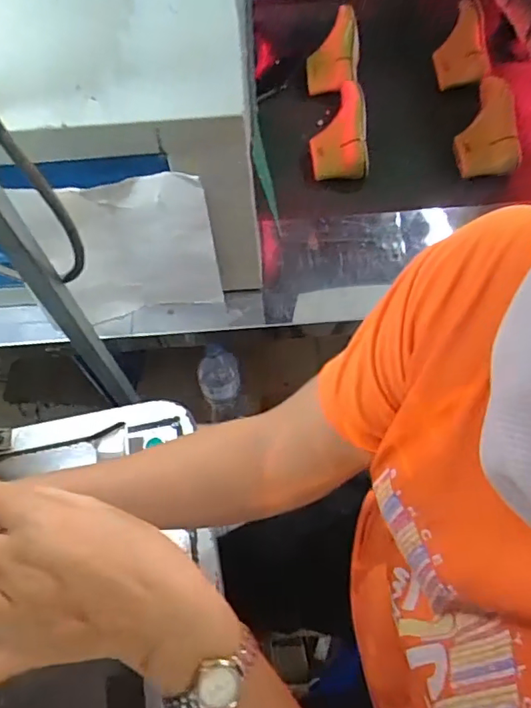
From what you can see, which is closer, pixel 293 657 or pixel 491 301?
pixel 491 301

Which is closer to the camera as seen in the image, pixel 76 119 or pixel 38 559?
pixel 38 559

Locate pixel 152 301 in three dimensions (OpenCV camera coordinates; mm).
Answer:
(-192, -90, 878)

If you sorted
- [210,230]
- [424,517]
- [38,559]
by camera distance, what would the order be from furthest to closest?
1. [210,230]
2. [424,517]
3. [38,559]

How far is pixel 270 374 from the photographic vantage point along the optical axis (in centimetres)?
157.5

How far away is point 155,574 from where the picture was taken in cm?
26.3

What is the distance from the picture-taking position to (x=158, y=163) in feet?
2.131

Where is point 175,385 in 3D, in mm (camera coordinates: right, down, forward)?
(-214, 75, 1232)

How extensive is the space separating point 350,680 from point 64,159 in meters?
0.711

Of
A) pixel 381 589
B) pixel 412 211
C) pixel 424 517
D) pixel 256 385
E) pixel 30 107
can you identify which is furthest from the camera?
pixel 256 385

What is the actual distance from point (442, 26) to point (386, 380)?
118.5 cm

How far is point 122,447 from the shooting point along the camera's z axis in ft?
2.160

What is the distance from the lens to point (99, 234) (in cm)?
74.0

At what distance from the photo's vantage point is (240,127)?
0.609 metres

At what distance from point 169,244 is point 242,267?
0.131 meters

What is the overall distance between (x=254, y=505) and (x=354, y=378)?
14.5 cm

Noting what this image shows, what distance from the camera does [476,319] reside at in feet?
0.979

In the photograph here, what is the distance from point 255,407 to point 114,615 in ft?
4.380

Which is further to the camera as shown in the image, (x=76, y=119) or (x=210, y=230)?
(x=210, y=230)

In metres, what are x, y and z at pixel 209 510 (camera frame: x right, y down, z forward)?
(-0.047, 0.130, 0.433)

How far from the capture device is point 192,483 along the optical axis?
1.423ft

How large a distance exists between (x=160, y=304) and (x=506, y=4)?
96.7 cm

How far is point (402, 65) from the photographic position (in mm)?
1185
